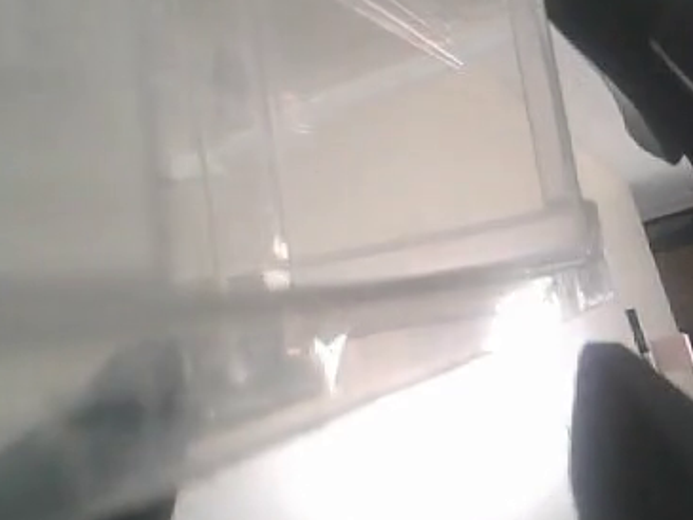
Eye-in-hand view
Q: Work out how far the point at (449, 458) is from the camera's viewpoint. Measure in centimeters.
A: roughly 62.8 cm
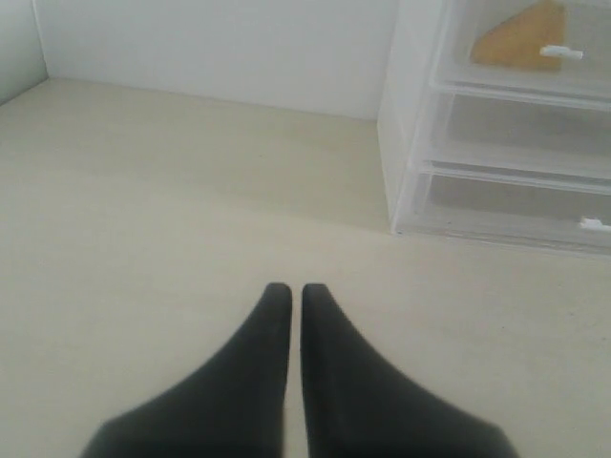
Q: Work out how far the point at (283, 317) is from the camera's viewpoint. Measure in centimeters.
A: roughly 9.3 cm
